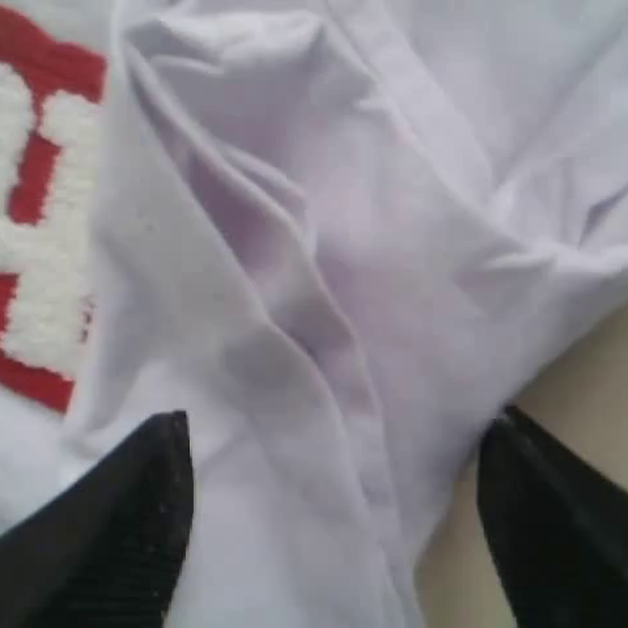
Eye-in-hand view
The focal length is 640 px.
sideways move to the red logo at column 0, row 223 - 3.0 inches left.
tool tip to the red logo at column 0, row 223 along axis - 1.8 inches.
wrist frame vert delta from the gripper's centerline to the red logo at column 0, row 223 - 1.3 inches up.
